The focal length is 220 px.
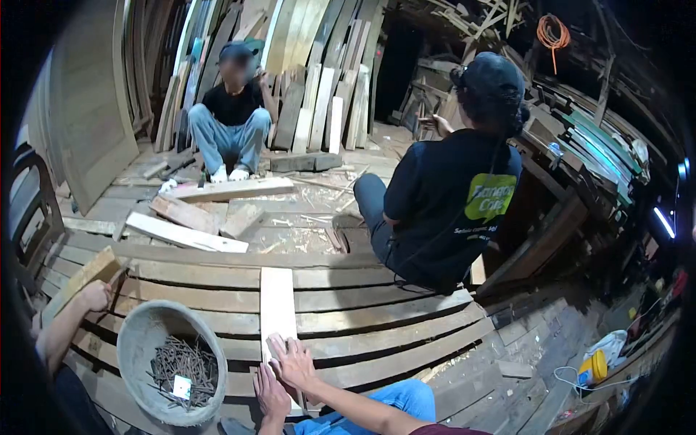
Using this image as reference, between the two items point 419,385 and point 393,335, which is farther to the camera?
point 393,335

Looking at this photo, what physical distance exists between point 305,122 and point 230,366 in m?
1.644

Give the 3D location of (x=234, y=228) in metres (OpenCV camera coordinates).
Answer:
(-0.526, 0.055, 0.890)

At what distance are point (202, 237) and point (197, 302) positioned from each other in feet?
1.144

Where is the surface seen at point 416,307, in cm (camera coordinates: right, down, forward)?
(24.5, 35.6, 78.5)

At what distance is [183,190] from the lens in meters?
0.954

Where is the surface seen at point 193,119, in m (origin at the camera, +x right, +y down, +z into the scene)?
(-0.822, -0.493, 0.847)

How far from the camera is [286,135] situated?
5.203 ft

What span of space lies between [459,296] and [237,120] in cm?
170.0

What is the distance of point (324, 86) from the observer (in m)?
1.608

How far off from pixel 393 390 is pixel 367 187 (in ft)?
2.516

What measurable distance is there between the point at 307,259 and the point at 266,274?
17.5 cm

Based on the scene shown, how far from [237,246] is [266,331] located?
404 millimetres

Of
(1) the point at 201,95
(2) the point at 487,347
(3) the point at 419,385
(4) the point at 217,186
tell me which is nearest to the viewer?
(3) the point at 419,385

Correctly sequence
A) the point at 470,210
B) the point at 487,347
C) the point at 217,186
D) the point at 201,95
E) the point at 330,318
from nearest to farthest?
the point at 470,210 → the point at 330,318 → the point at 487,347 → the point at 217,186 → the point at 201,95

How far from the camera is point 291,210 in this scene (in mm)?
1146

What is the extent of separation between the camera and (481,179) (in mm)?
506

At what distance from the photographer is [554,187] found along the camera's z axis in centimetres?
65.2

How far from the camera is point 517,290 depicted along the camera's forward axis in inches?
41.79

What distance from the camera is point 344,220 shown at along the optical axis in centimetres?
120.9

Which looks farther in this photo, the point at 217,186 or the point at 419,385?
the point at 217,186

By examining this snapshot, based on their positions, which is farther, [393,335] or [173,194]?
[173,194]

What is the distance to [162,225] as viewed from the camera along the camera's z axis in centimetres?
75.0
